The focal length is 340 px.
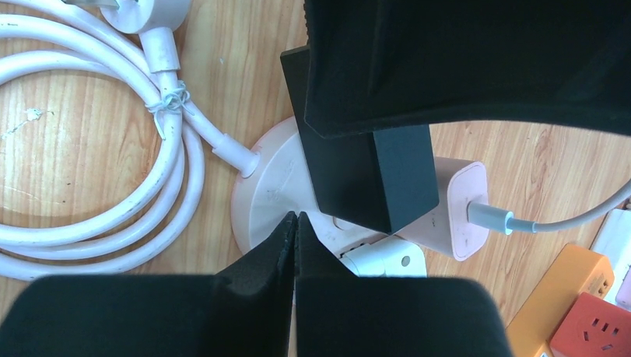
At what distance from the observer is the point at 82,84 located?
5.11 inches

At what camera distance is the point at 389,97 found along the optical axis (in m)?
0.09

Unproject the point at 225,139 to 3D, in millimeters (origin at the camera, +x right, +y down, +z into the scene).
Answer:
(-39, -17, 144)

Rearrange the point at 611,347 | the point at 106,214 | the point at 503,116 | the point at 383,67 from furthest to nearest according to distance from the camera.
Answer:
1. the point at 611,347
2. the point at 106,214
3. the point at 383,67
4. the point at 503,116

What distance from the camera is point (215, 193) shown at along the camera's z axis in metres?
0.16

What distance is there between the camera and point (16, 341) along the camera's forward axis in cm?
2.9

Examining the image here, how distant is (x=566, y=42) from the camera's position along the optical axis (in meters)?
0.05

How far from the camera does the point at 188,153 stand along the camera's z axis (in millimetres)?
150

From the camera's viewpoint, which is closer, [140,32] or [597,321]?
[140,32]

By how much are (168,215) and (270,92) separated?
0.252 ft

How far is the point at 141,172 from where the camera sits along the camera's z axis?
5.79 inches

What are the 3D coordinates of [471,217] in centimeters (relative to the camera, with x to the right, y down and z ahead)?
(6.6, 1.7, 14.3)

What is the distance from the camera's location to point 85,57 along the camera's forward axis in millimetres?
125

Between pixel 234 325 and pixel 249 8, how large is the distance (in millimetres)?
149

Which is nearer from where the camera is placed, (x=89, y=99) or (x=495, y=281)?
(x=89, y=99)

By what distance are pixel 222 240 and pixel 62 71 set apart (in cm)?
10.0

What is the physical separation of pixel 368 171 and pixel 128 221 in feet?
0.36

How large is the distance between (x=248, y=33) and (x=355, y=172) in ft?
0.29

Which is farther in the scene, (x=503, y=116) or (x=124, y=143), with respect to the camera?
(x=124, y=143)

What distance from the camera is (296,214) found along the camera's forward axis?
150mm

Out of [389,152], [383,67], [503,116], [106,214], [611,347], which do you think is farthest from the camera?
[611,347]

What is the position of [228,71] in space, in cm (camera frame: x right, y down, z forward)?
(-4.1, -5.0, 15.5)

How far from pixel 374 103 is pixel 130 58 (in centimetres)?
9.7
